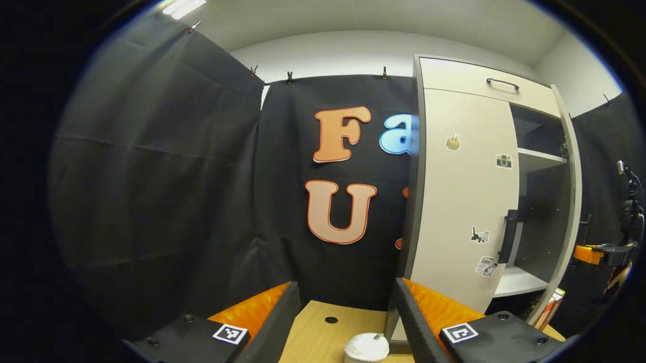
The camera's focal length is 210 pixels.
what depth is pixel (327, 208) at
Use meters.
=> It's about 0.976m away.
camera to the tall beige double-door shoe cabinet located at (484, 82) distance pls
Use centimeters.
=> I'd say 36.1cm.
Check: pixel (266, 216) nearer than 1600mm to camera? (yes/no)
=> yes
